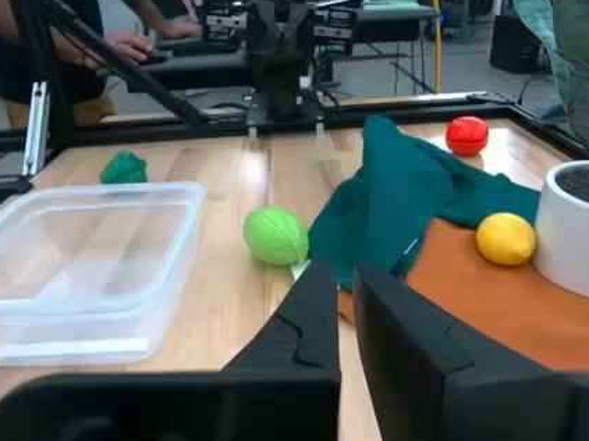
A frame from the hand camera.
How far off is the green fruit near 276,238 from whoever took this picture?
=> 14.9 inches
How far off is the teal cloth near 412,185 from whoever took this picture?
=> 18.0 inches
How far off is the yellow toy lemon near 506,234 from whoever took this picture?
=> 14.4 inches
